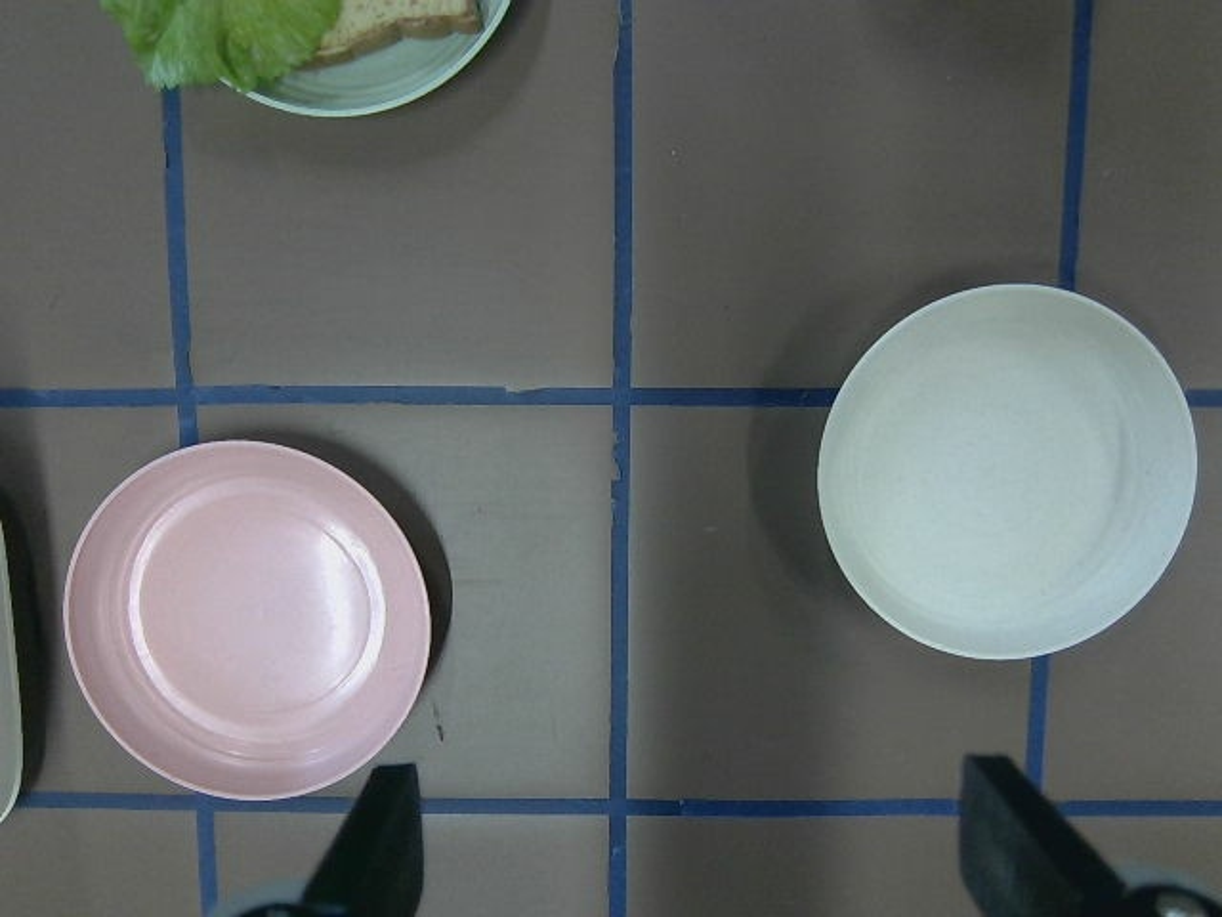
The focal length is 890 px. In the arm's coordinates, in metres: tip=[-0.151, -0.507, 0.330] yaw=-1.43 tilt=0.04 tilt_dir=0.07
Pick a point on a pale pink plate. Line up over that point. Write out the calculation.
Pale pink plate: pixel (249, 600)
Spot straight below the gripper: (641, 520)
Error right in the picture ≈ -0.226 m
Error up in the picture ≈ -0.042 m
Picture right, in the arm's axes = (cos(yaw), sin(yaw)) = (cos(-1.43), sin(-1.43)) = (0.140, -0.990)
Picture up, in the arm's axes = (-sin(yaw), cos(yaw)) = (0.990, 0.140)
Move = error right × picture right + error up × picture up = -0.226 × (0.140, -0.990) + (-0.042) × (0.990, 0.140) = (-0.073, 0.218) m
New position = tip + move = (-0.151, -0.507) + (-0.073, 0.218) = (-0.224, -0.289) m
Distance to move = √((-0.073)² + 0.218²) = 0.230 m
Lined up before moving (within 0.02 m)? 0.230 ≥ 0.02, so no
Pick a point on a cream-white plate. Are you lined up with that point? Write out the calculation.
Cream-white plate: pixel (1007, 453)
Spot straight below the gripper: (641, 520)
Error right in the picture ≈ 0.204 m
Error up in the picture ≈ 0.033 m
Picture right, in the arm's axes = (cos(yaw), sin(yaw)) = (cos(-1.43), sin(-1.43)) = (0.140, -0.990)
Picture up, in the arm's axes = (-sin(yaw), cos(yaw)) = (0.990, 0.140)
Move = error right × picture right + error up × picture up = 0.204 × (0.140, -0.990) + 0.033 × (0.990, 0.140) = (0.061, -0.197) m
New position = tip + move = (-0.151, -0.507) + (0.061, -0.197) = (-0.090, -0.704) m
Distance to move = √(0.061² + (-0.197)²) = 0.206 m
Lined up (within 0.02 m)? 0.206 ≥ 0.02, so no
